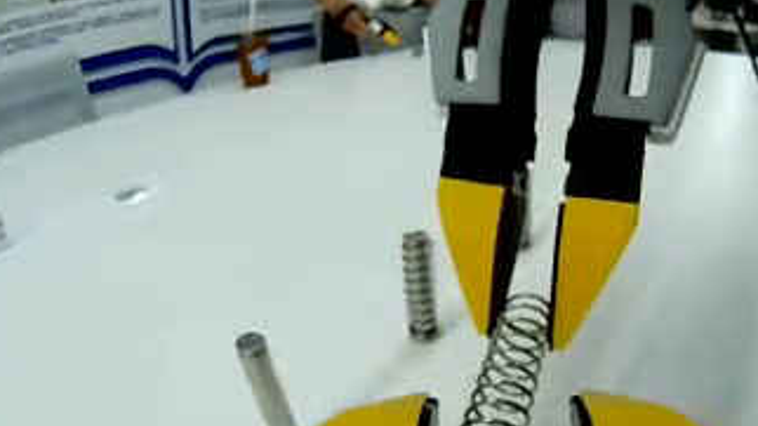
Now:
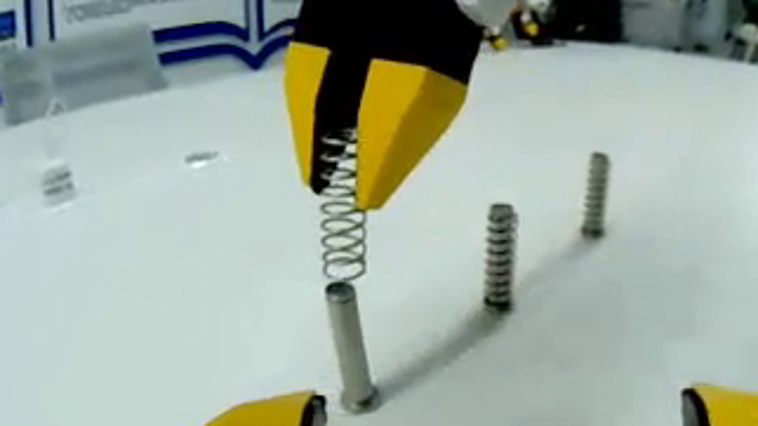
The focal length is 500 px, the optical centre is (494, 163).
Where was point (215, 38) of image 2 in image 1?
[143, 63]
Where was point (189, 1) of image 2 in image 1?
[116, 26]
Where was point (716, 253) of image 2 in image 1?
[651, 253]
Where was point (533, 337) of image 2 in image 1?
[463, 360]
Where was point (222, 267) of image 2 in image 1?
[153, 310]
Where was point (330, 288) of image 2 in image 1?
[241, 341]
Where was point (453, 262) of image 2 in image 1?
[380, 287]
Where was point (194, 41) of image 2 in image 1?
[122, 67]
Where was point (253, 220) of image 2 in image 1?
[181, 257]
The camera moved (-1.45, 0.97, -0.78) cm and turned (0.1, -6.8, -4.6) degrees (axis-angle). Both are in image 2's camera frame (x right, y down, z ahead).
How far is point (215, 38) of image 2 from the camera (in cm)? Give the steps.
Match in image 1: (143, 63)
Lens distortion: too large to triangulate
Depth by eye: about 193.4 cm
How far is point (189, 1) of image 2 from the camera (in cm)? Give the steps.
Match in image 1: (116, 26)
Lens distortion: too large to triangulate
Depth by eye: about 177.8 cm
